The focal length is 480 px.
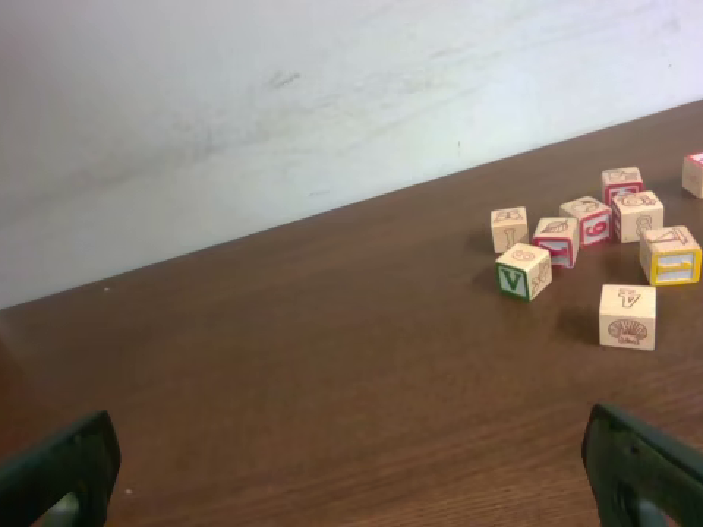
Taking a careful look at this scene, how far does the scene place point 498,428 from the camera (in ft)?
0.923

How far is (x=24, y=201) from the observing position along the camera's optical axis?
0.598 meters

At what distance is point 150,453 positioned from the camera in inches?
13.65

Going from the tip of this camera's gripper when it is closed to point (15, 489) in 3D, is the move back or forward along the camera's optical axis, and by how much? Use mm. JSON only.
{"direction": "back", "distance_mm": 29}

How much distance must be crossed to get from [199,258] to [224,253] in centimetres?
3.7

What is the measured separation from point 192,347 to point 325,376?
15.7cm

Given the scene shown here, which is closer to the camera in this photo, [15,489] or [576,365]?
[15,489]

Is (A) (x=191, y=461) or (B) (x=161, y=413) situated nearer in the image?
(A) (x=191, y=461)

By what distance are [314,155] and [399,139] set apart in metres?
0.108

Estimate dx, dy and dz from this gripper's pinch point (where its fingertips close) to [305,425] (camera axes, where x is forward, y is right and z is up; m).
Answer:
(0.231, -0.031, -0.077)

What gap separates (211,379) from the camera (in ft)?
1.310

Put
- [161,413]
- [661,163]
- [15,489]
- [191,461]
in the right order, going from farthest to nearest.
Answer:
[661,163], [161,413], [191,461], [15,489]

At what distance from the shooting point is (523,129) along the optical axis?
1.953ft

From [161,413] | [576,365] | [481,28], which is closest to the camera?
[576,365]

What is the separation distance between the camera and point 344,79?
55.2 cm

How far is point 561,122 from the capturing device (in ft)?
1.950

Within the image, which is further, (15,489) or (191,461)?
(191,461)

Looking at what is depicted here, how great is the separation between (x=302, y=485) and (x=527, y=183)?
0.405 m

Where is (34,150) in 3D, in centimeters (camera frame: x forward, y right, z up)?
(56.7, -38.0, 13.6)

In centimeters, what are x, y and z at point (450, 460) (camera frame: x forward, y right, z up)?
(27.3, 5.7, -11.4)

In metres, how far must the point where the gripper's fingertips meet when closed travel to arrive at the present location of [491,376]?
0.243

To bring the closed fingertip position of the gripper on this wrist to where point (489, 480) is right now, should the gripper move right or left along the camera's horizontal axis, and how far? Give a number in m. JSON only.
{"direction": "right", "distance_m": 0.075}

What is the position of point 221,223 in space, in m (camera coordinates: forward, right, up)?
(0.630, -0.171, 0.053)

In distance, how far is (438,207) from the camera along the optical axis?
549 mm

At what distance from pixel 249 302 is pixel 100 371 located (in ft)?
0.514

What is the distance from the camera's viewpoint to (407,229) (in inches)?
20.66

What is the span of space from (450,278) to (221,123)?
33.5cm
